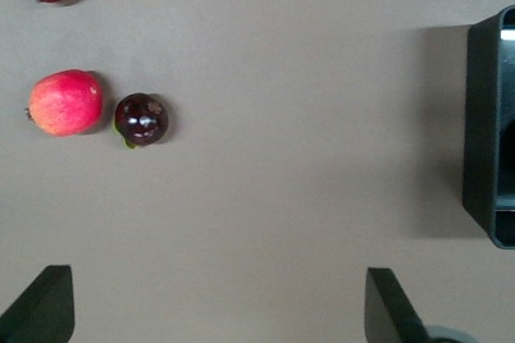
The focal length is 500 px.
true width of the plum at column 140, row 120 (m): 0.057
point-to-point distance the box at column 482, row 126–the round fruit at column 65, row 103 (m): 0.447
